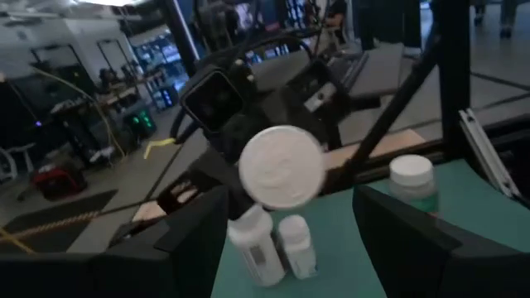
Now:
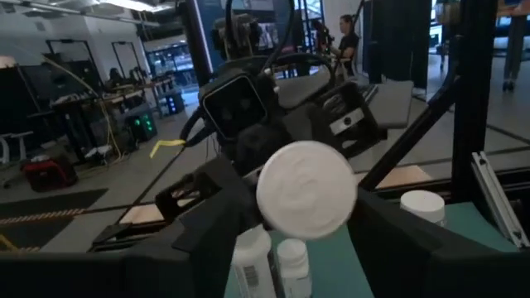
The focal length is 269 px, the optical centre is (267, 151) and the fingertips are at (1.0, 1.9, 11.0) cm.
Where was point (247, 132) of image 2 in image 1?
[229, 123]
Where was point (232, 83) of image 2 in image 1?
[208, 79]
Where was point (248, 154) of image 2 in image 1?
[234, 144]
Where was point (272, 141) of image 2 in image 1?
[253, 128]
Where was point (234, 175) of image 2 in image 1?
[225, 165]
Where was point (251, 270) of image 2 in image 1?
[256, 249]
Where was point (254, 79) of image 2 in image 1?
[227, 72]
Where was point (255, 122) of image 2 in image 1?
[235, 112]
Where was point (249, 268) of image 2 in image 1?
[255, 248]
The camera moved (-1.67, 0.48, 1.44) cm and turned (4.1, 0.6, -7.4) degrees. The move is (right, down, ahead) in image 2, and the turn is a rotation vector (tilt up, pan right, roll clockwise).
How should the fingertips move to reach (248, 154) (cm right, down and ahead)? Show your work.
Same point in image 1: (234, 144)
Lens distortion: small
Corrected for the turn = (234, 144) rotated by (-4.1, -0.6, 7.4) degrees = (231, 159)
Shift in x = 231 − 248 = -17 px
Pixels from centre = 231 − 267 = -36 px
Depth = (focal length × move right − pixels from centre × move ahead) ÷ shift = (269 × (-1.67) − (-36) × 1.44) ÷ (-17) = (-449.23 − (-51.84)) ÷ (-17) = -397.39 ÷ (-17) = 23.4 cm
Right of the camera = (x − centre x) × depth ÷ focal length = (248 − 267) × 23.4 ÷ 269 = -1.7 cm
Down from the camera = (y − centre y) × depth ÷ focal length = (154 − 151) × 23.4 ÷ 269 = 0.3 cm
From the fingertips = (right, down, depth) − fingertips = (-1.7, 0.3, 23.4) − (1.0, 1.9, 11.0) = (-2.7, -1.6, 12.4) cm
Would the fingertips close on that exact spot? no
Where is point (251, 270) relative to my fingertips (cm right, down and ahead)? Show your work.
Same point in image 1: (256, 249)
Lens distortion: small
Corrected for the turn = (256, 249) rotated by (-4.1, -0.6, 7.4) degrees = (239, 269)
Shift in x = 239 − 251 = -12 px
Pixels from centre = 239 − 267 = -28 px
Depth = (focal length × move right − pixels from centre × move ahead) ÷ shift = (269 × (-1.67) − (-28) × 1.44) ÷ (-12) = (-449.23 − (-40.32)) ÷ (-12) = -408.91 ÷ (-12) = 34.1 cm
Right of the camera = (x − centre x) × depth ÷ focal length = (251 − 267) × 34.1 ÷ 269 = -2.0 cm
Down from the camera = (y − centre y) × depth ÷ focal length = (270 − 151) × 34.1 ÷ 269 = 15.1 cm
From the fingertips = (right, down, depth) − fingertips = (-2.0, 15.1, 34.1) − (1.0, 1.9, 11.0) = (-3.0, 13.2, 23.1) cm
Would the fingertips close on that exact spot? no
